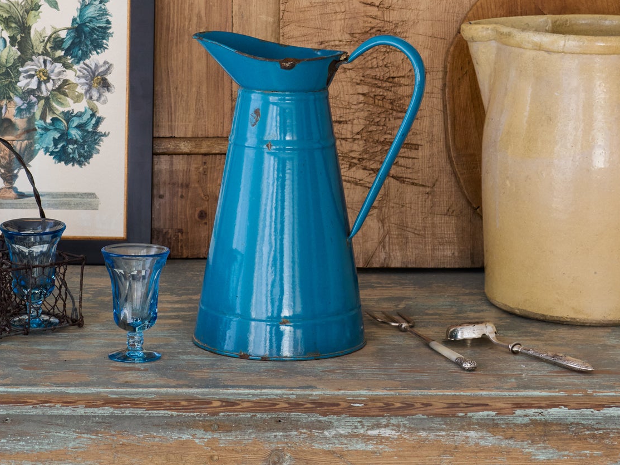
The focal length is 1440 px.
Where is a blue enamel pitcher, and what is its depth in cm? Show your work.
Location: (286, 206)
Edge pixels: (277, 357), (296, 48)
Size in pixels = sqrt((296 - 277)^2 + (357 - 48)^2) = 310 px
Actual size ≈ 33.6 cm
Depth = focal length * actual size / size in pixels = 1440 * 33.6 / 310 = 156.1 cm
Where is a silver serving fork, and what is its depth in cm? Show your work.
Location: (412, 329)
Edge pixels: (364, 310), (475, 367)
Size in pixels = sqrt((475 - 364)^2 + (367 - 310)^2) = 125 px
Actual size ≈ 14.4 cm
Depth = focal length * actual size / size in pixels = 1440 * 14.4 / 125 = 165.9 cm
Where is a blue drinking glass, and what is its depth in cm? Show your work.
Location: (135, 294)
Edge pixels: (134, 363), (135, 245)
Size in pixels = sqrt((135 - 134)^2 + (363 - 245)^2) = 118 px
Actual size ≈ 12.8 cm
Depth = focal length * actual size / size in pixels = 1440 * 12.8 / 118 = 156.2 cm
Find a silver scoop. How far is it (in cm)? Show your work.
Location: (513, 347)
Edge pixels: (449, 327), (593, 369)
Size in pixels = sqrt((593 - 449)^2 + (369 - 327)^2) = 150 px
Actual size ≈ 16.5 cm
Depth = focal length * actual size / size in pixels = 1440 * 16.5 / 150 = 158.4 cm
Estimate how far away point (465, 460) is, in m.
1.479
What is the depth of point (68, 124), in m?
1.915
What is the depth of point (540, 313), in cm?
166.0
